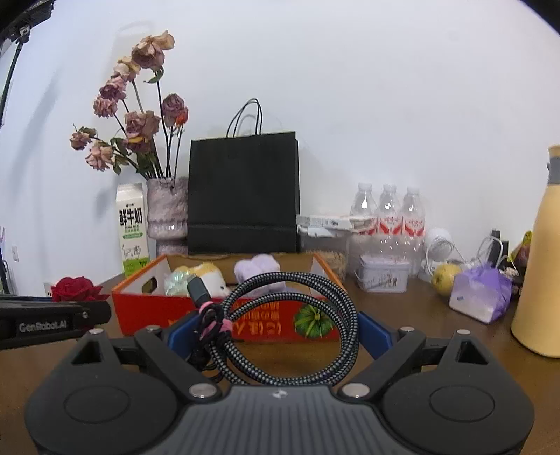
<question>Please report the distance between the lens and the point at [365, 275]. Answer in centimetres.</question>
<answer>51</answer>
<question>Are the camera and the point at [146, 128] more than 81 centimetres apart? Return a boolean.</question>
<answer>False</answer>
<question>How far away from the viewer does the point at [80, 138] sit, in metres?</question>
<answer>0.48</answer>
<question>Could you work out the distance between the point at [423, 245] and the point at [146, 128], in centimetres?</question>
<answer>68</answer>
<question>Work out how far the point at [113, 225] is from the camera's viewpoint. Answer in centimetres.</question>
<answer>74</answer>
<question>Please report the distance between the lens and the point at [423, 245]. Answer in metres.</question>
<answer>0.56</answer>
